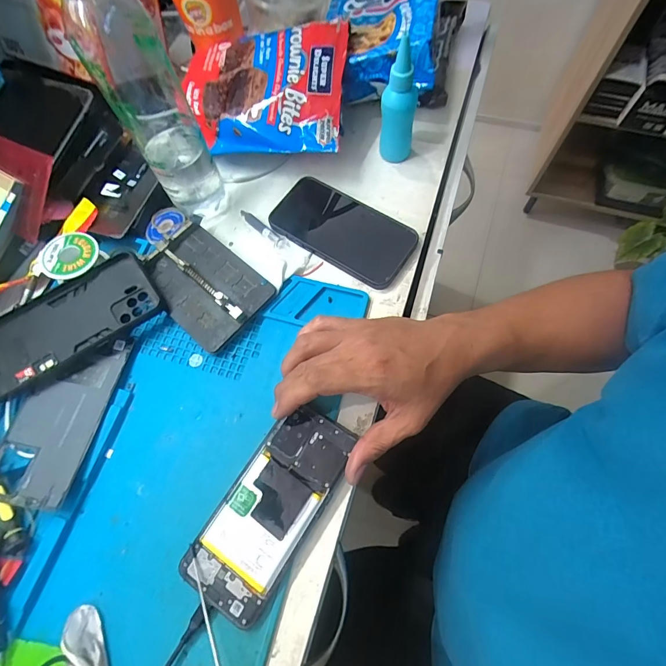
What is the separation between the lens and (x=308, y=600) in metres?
0.285

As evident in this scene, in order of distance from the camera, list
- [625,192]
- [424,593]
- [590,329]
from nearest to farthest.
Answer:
[590,329] → [424,593] → [625,192]

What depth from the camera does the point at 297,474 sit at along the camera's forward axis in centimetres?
30.5

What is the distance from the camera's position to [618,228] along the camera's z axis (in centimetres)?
113.0

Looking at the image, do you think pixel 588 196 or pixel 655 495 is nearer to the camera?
pixel 655 495

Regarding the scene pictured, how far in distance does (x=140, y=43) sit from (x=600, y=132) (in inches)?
41.48

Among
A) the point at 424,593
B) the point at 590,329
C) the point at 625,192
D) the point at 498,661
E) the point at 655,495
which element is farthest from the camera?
the point at 625,192

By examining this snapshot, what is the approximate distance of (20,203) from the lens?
379 mm

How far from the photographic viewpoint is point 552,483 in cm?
29.2

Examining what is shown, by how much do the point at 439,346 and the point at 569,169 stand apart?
3.496ft

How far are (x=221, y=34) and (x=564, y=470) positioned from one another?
601mm

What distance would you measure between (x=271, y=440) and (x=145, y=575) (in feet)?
0.459

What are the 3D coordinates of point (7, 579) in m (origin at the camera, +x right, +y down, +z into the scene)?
(-0.250, 0.190, 0.290)

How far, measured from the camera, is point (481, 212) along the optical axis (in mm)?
1316

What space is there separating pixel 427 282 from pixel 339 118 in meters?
0.204

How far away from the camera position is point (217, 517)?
0.982 ft

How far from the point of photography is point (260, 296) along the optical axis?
0.365 meters

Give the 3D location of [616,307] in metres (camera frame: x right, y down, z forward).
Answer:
(0.266, -0.024, 0.353)

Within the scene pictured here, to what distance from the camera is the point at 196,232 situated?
0.401m

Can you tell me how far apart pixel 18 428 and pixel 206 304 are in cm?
19.1

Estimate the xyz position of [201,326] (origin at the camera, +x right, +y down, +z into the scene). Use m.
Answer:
(-0.126, -0.006, 0.360)

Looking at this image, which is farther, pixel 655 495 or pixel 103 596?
pixel 103 596

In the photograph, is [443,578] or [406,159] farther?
[406,159]
